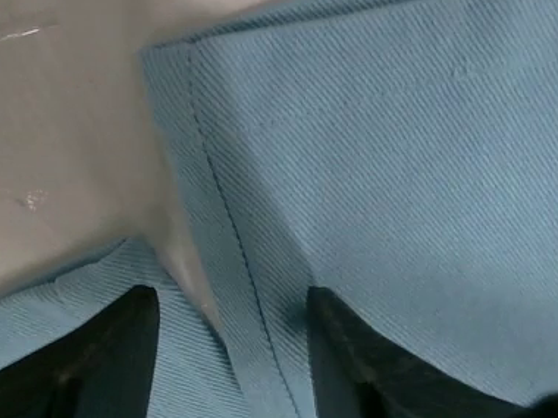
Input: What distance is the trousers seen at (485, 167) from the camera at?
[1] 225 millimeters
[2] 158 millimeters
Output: [2]
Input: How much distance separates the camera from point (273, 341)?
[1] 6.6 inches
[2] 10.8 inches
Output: [1]
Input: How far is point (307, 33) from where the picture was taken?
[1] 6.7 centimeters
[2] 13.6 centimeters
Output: [2]
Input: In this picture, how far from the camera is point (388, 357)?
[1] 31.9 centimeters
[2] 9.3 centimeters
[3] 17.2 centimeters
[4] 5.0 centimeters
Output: [2]
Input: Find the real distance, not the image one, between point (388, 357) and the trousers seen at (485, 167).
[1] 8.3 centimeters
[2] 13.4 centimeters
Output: [1]
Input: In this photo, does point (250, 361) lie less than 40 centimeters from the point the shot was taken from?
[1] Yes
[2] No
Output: [1]
